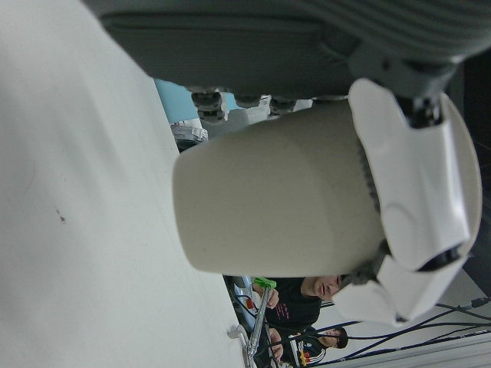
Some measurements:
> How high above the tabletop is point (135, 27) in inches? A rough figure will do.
It's 5 inches up.
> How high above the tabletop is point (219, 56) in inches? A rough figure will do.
Its height is 5 inches.
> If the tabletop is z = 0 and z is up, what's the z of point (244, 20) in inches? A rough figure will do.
It's 6 inches up.
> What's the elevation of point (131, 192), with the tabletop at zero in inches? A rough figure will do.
Its height is 0 inches.
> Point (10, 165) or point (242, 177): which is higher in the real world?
Point (242, 177) is higher.
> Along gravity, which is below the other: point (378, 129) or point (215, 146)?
Point (215, 146) is lower.
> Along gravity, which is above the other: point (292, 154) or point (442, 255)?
It's point (442, 255).
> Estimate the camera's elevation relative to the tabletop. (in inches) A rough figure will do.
The camera is at 6 inches.
